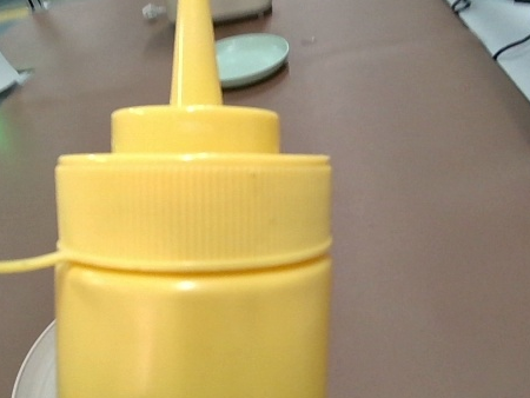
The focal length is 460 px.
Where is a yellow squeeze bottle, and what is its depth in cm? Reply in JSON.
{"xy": [193, 276], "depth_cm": 7.7}
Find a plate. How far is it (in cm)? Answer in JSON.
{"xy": [249, 58], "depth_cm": 85.4}
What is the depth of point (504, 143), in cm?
55.0
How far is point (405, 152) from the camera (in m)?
0.57
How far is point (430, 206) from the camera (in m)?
0.49
